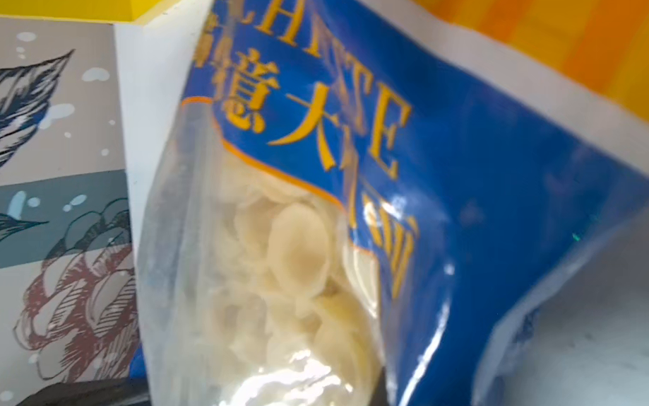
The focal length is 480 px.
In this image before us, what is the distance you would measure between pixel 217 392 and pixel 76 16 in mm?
396

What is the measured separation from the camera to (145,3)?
1.367 feet

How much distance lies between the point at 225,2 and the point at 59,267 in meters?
0.573

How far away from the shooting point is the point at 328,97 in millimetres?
121

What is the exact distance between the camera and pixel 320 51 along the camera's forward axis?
121mm

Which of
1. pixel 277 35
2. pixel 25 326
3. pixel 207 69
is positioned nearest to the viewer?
pixel 277 35

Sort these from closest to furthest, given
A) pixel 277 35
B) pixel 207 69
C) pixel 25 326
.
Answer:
pixel 277 35 < pixel 207 69 < pixel 25 326

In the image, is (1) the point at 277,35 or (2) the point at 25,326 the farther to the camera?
(2) the point at 25,326

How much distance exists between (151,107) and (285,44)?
0.385 m

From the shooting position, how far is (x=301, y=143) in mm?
130

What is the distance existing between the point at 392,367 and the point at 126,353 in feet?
2.182

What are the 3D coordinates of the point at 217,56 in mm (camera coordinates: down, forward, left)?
(-44, 155, 33)

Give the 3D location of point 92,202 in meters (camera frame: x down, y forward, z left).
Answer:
(-0.009, 0.658, 0.272)

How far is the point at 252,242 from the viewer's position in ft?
0.470

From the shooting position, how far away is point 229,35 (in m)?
0.150

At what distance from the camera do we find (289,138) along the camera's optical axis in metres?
0.132

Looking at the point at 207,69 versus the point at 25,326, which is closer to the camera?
the point at 207,69

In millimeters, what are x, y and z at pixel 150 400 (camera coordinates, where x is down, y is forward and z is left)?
(64, 205, 60)

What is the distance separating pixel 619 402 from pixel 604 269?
31 mm

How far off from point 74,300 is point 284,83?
0.606 m

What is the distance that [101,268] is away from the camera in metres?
0.668

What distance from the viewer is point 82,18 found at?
44.3 centimetres
